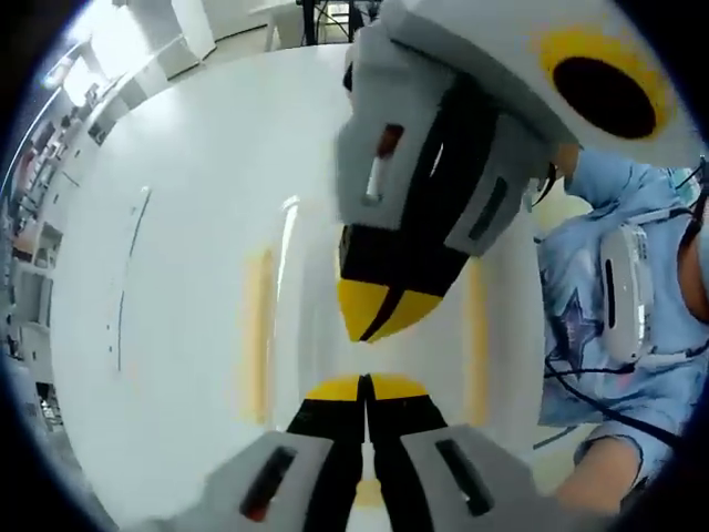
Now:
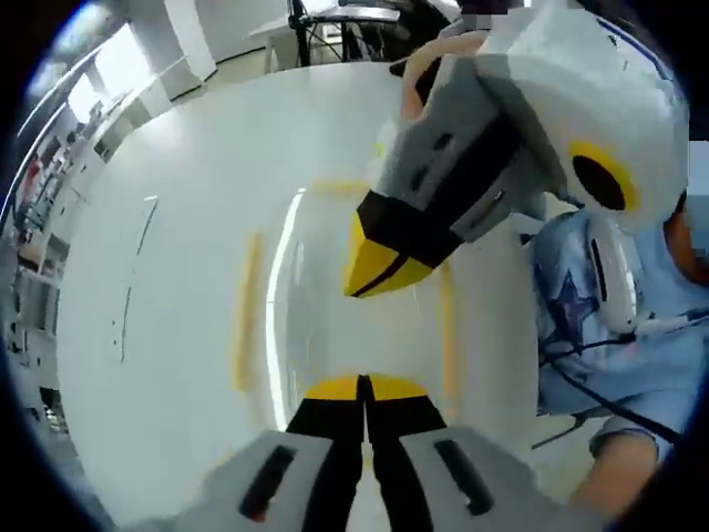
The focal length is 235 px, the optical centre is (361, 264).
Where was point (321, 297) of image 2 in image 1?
[330, 315]
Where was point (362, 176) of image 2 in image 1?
hidden
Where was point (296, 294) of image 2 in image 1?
[303, 310]
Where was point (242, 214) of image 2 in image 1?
[240, 216]
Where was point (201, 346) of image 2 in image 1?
[202, 360]
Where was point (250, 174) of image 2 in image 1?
[249, 170]
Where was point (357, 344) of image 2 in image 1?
[367, 364]
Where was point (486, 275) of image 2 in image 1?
[498, 294]
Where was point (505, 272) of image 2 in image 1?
[516, 290]
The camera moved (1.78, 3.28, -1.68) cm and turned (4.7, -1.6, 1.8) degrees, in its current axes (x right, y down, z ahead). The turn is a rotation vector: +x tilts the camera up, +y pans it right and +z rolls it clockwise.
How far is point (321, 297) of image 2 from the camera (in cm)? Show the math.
Match in image 1: (330, 315)
Lens distortion: small
Without the rotation = (330, 315) rotated by (-4.7, 1.6, -1.8) degrees = (338, 336)
Disparity in y = 336 - 297 = 39 px
Pixels from centre = 336 - 264 = 72 px
Depth = (focal length * move down - pixels from centre * move ahead) / disparity = (235 * 3.28 - 72 * (-1.68)) / 39 = (770.8 - (-120.96)) / 39 = 891.76 / 39 = 22.9 cm
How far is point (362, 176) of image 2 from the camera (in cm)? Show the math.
Match in image 1: hidden, so can't triangulate
Depth by eye: about 27.8 cm
